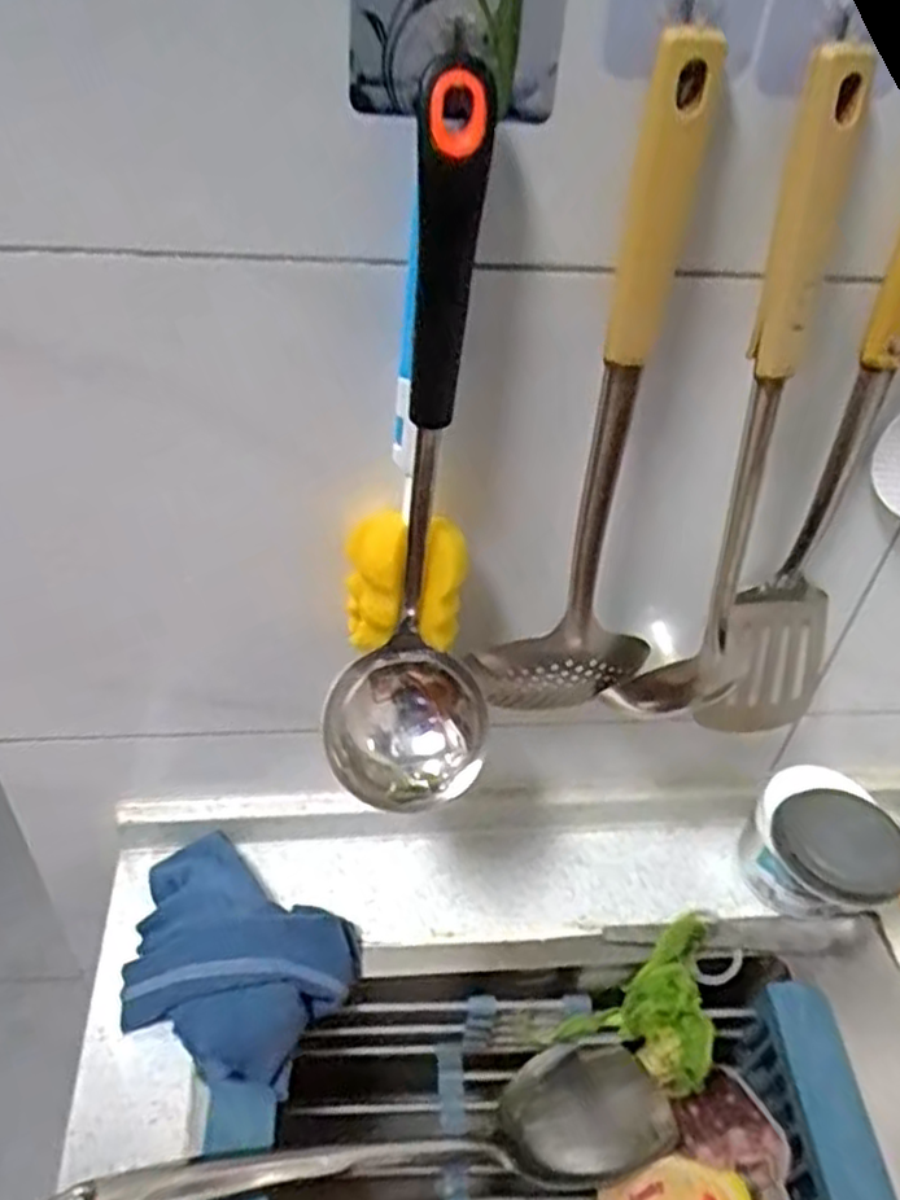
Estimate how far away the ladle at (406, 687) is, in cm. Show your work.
Opposite edges: (430, 79), (420, 812)
Real span: about 31.5 cm
Apparent span = sqrt((430 - 420)^2 + (812 - 79)^2) = 733 px
Focal length: about 910 px
Depth = focal length * real span / apparent span = 910 * 31.5 / 733 = 39.1 cm
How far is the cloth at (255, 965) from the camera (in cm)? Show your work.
Opposite edges: (148, 872), (348, 999)
Real span: about 14.4 cm
Apparent span = sqrt((348 - 148)^2 + (999 - 872)^2) = 237 px
Depth = focal length * real span / apparent span = 910 * 14.4 / 237 = 55.3 cm
